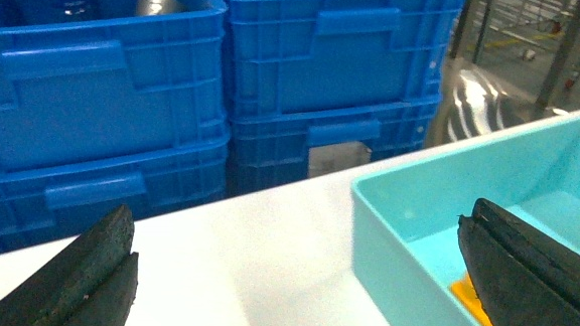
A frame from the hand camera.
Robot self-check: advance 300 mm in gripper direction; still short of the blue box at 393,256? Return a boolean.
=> false
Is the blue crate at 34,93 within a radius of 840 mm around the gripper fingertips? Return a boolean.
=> true
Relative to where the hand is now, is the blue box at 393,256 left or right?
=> My answer: right.
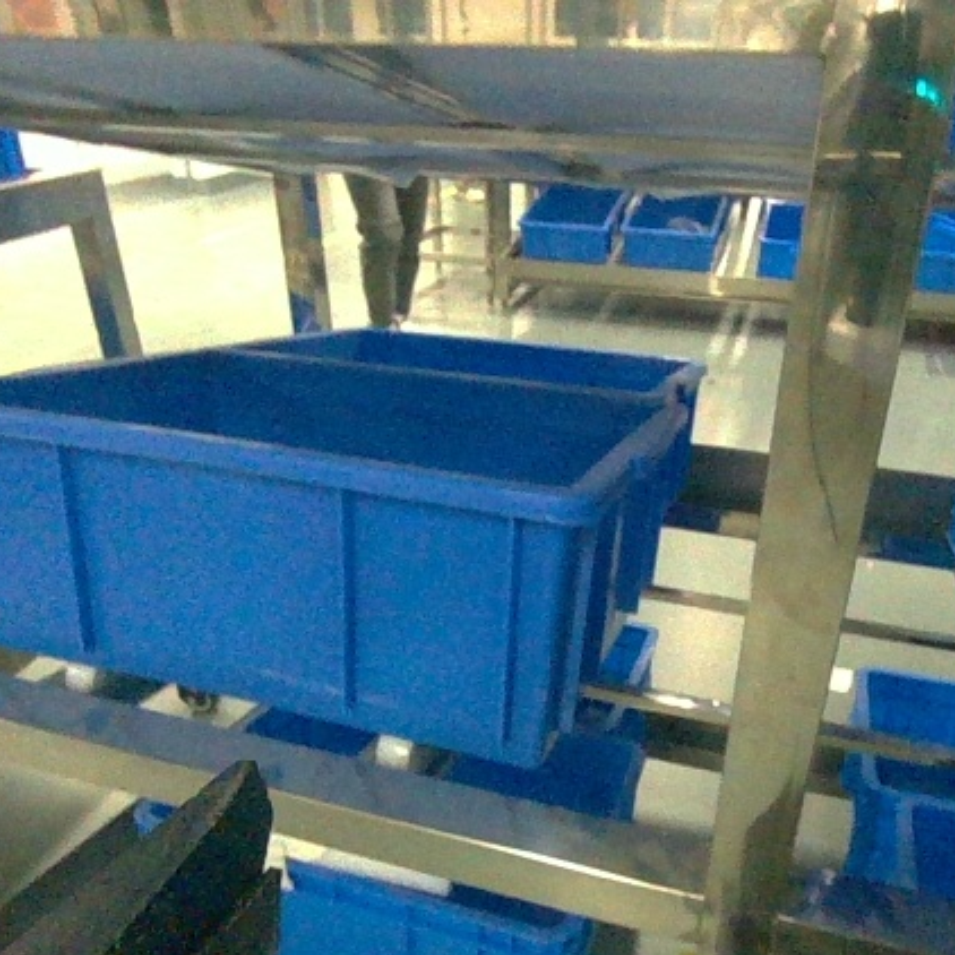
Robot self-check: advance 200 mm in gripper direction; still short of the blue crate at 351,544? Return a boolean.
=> true
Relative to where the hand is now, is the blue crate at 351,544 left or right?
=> My answer: left.
